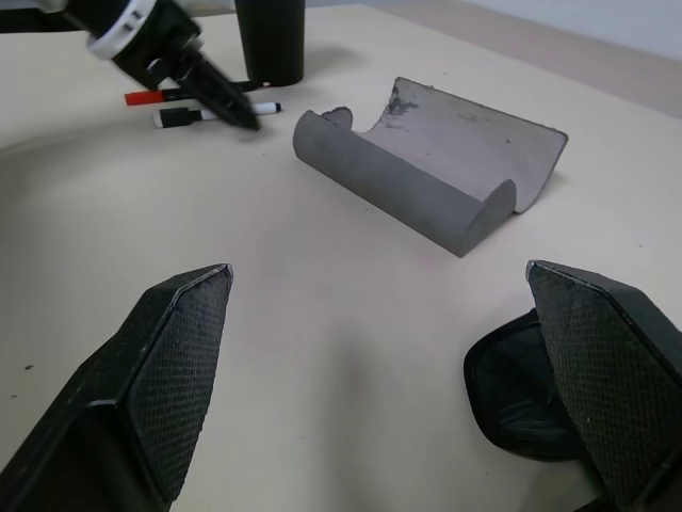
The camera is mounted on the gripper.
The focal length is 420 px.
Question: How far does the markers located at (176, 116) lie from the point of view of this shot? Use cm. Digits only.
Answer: 34

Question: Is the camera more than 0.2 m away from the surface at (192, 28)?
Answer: yes

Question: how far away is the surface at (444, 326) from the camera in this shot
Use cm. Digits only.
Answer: 19

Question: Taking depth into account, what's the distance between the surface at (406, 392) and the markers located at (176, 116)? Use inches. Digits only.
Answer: 11

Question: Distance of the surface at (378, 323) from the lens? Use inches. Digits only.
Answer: 8

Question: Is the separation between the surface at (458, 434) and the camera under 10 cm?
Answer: no

